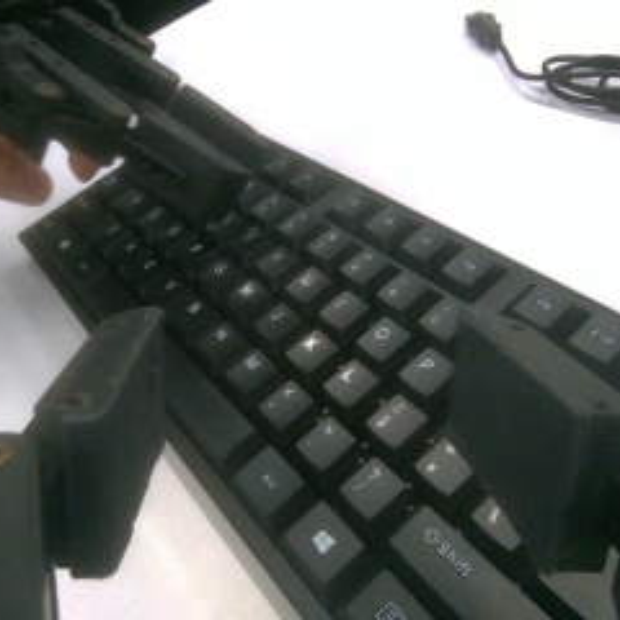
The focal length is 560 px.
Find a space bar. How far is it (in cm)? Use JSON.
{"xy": [207, 414], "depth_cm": 18.5}
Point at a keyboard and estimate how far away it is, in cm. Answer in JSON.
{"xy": [313, 290], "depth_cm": 20.4}
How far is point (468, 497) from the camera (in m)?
0.146
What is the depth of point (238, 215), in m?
0.250
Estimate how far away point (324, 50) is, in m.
0.374
